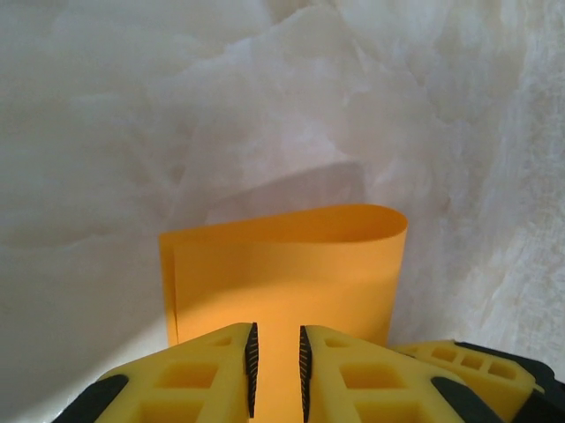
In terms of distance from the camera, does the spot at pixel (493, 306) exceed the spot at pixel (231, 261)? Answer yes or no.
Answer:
Yes
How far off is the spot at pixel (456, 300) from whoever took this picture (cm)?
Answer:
22.4
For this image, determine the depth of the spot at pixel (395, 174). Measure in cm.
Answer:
16.6
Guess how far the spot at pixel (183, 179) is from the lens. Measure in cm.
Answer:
10.1
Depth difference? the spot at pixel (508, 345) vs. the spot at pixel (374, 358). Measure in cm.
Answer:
22.5
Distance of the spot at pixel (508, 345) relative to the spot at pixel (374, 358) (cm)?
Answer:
30.0
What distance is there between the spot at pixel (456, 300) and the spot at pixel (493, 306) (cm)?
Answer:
6.8
